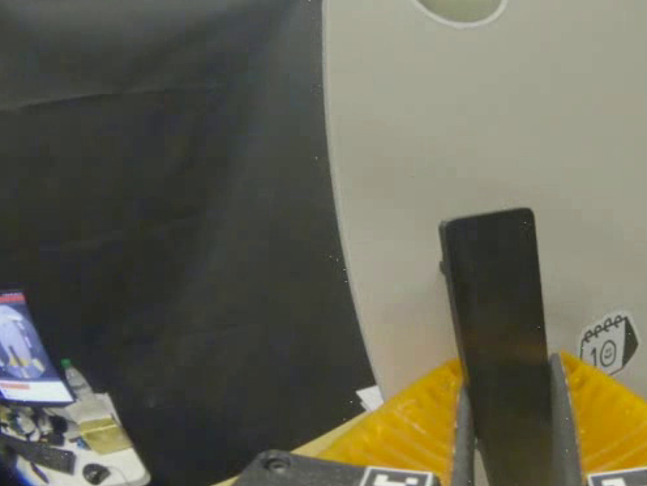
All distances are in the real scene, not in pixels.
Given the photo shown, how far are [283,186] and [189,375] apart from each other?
69.8 centimetres

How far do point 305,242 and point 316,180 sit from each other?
0.665 ft

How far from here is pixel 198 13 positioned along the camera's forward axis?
103.7 cm

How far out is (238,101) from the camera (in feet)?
3.690

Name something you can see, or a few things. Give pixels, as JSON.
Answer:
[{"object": "cluttered little desk", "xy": [81, 463]}, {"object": "orange ribbed tray", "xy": [635, 425]}, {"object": "flat dark handle", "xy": [498, 352]}, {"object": "shoe cabinet door", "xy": [565, 149]}, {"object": "lit monitor", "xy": [0, 348]}]

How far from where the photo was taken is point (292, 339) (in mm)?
1220

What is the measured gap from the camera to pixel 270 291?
1196 mm

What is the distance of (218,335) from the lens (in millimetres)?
1158

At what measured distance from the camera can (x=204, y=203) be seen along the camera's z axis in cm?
112.2

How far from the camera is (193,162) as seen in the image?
1.101 m

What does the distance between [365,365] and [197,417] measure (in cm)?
60.7

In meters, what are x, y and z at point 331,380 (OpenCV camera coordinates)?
(-0.010, 0.486, 1.264)

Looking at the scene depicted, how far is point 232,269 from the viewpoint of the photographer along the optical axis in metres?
1.160

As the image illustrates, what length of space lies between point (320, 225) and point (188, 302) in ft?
1.558

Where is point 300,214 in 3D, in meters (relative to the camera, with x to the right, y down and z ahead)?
(-0.067, -0.089, 1.217)
